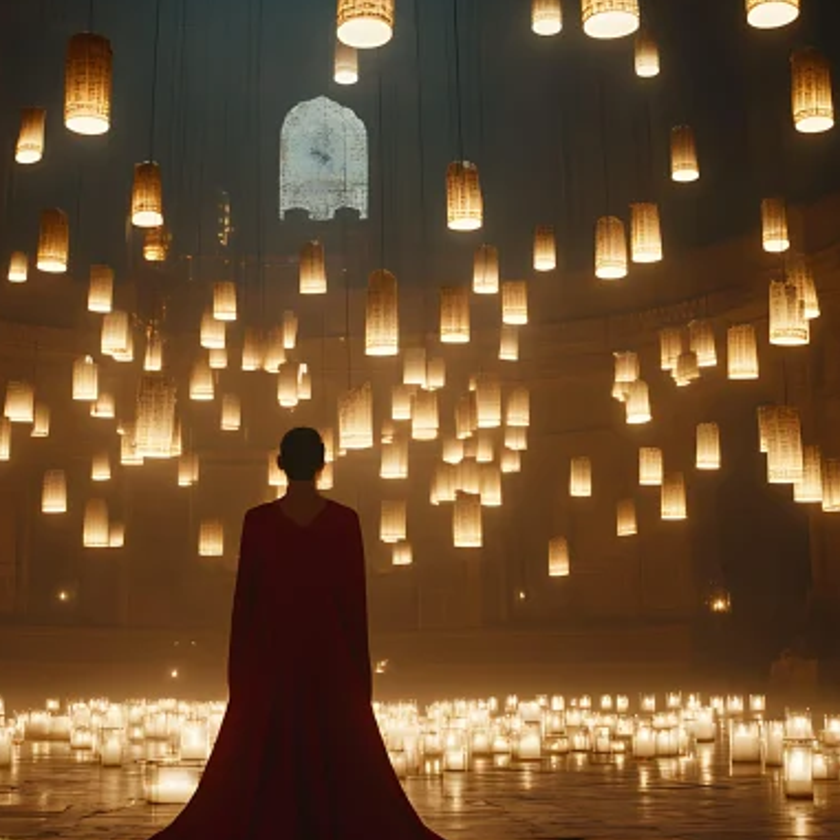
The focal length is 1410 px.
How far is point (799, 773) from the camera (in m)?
7.395
